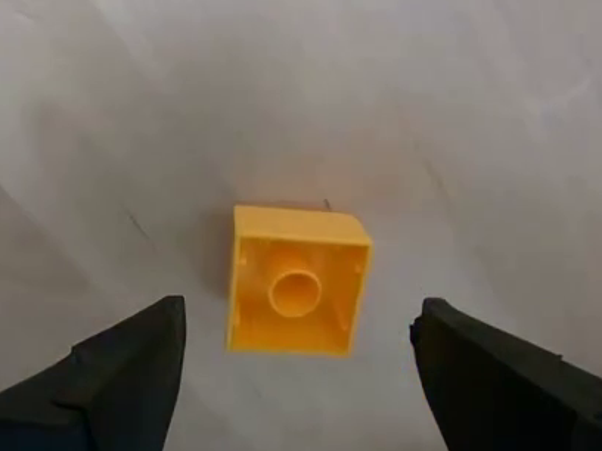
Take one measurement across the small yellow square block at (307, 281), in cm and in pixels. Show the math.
Real span: about 3.1 cm
Edge pixels: (232, 277), (363, 285)
Span in the image = sqrt((363 - 232)^2 + (285 - 277)^2) = 131 px
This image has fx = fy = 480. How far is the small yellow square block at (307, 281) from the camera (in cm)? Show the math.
Distance = focal length * real span / span in the image = 480 * 3.1 / 131 = 11.4 cm
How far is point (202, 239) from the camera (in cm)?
12.9
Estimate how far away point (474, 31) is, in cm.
11.5
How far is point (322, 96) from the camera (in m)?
0.118
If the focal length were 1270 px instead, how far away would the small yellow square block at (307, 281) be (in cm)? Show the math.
Distance = focal length * real span / span in the image = 1270 * 3.1 / 131 = 30.1 cm
